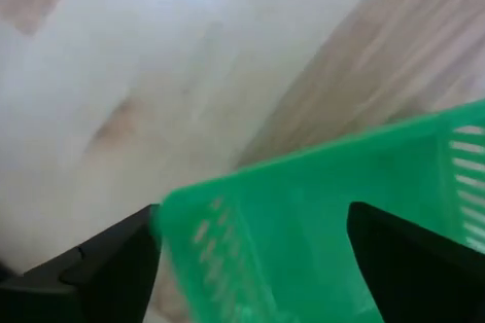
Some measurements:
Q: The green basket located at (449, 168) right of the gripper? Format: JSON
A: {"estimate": true}
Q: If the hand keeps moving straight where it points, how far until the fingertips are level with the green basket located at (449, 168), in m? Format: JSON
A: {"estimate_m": 0.040}
